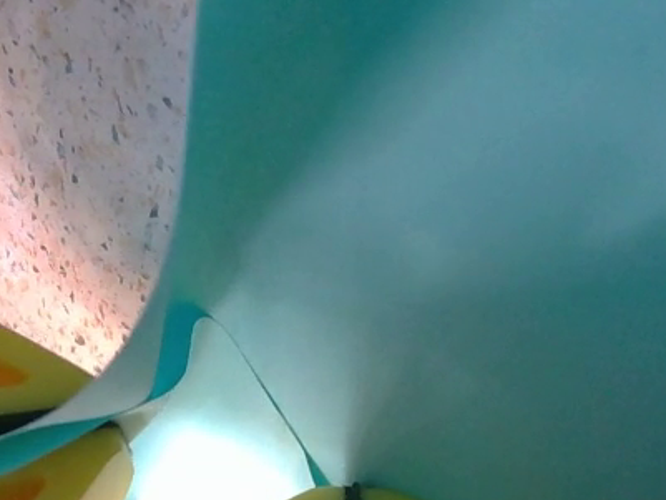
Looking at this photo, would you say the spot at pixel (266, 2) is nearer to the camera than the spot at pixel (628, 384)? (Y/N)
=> N.
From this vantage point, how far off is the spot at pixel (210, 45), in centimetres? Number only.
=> 9.0
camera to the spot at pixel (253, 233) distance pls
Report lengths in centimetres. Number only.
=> 9.2
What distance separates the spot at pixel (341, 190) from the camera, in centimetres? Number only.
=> 7.9
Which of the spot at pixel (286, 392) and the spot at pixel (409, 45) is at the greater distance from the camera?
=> spot at pixel (286, 392)
